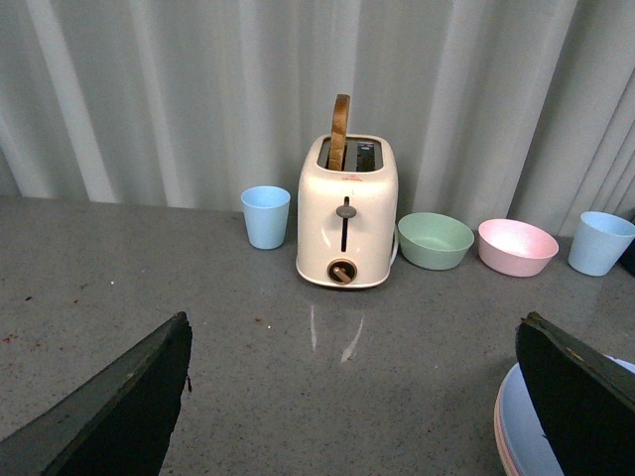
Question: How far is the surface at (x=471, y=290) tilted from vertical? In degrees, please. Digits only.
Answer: 90

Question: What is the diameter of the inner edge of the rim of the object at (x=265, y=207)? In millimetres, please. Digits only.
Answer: 72

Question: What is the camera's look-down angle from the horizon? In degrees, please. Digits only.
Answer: 30

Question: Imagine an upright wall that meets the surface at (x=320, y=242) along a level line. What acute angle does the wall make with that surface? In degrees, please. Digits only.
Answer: 2

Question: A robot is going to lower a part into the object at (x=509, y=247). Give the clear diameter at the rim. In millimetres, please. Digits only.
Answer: 111

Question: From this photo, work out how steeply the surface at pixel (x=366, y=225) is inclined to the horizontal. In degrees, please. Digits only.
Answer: 88

